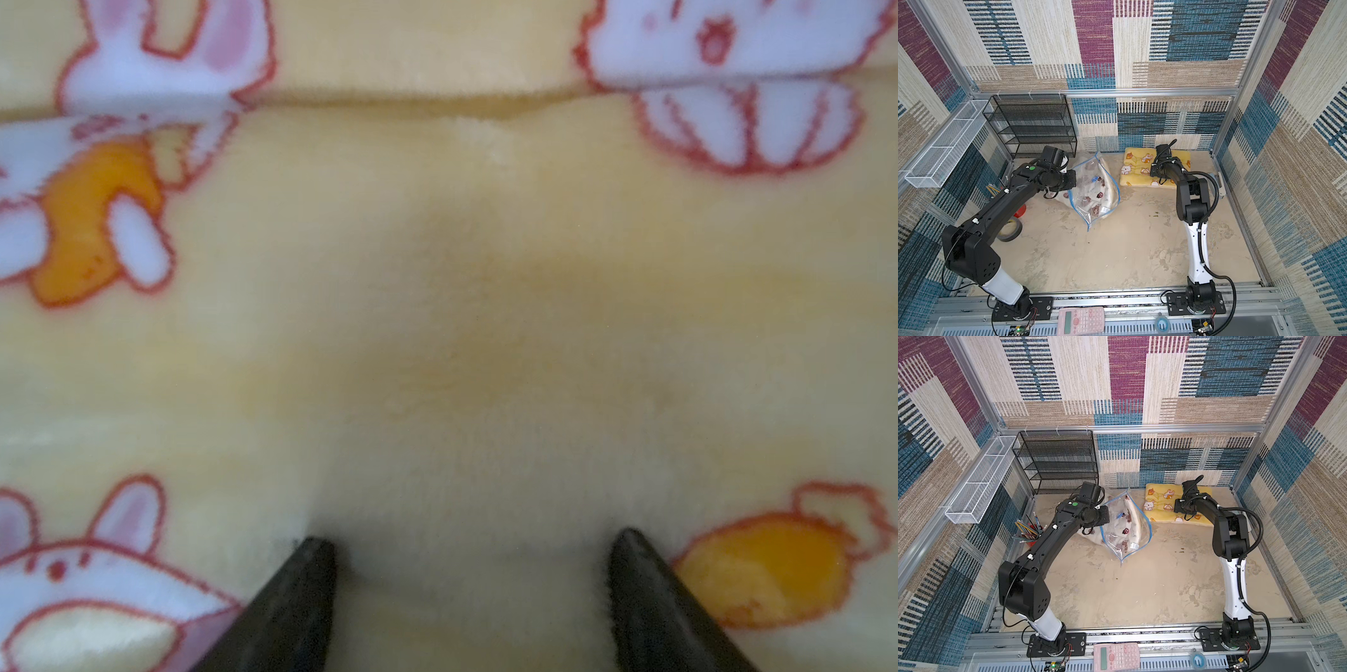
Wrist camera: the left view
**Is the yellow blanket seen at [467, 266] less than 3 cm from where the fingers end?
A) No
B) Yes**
A

